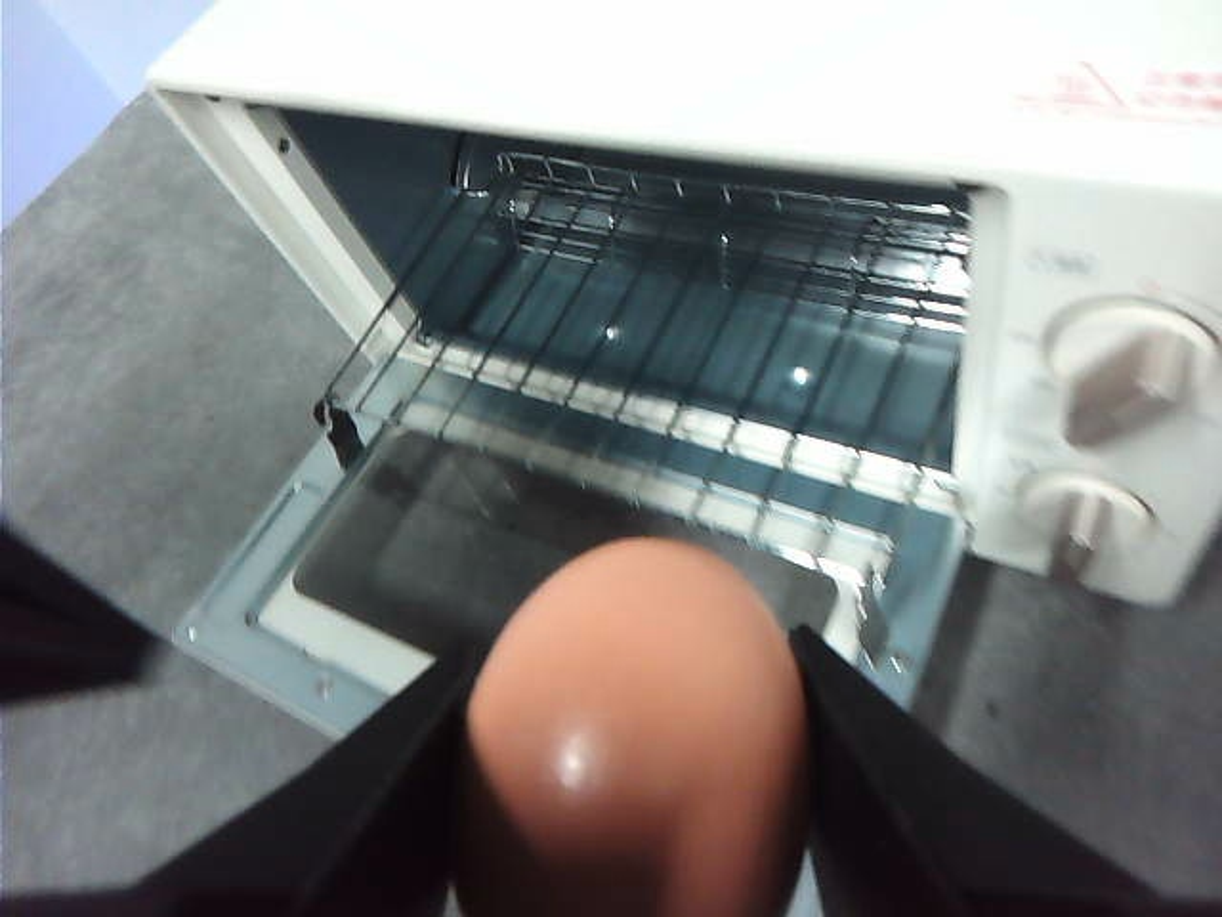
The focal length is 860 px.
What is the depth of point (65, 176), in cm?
71.4
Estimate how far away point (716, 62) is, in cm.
22.2
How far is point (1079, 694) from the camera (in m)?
0.309
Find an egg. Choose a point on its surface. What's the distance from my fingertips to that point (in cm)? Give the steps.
Where the fingertips would meet: pixel (633, 662), depth ≈ 12.3 cm
Egg: pixel (634, 765), depth ≈ 9.0 cm
Forward = object depth − fingertip depth = 9.0 − 12.3 = -3.3 cm
Right of the fingertips ≈ 0.0 cm
Down from the fingertips ≈ 0.3 cm
Total distance = √(forward² + right² + down²) = √((-3.3)² + 0.0² + 0.3²) = 3.3 cm
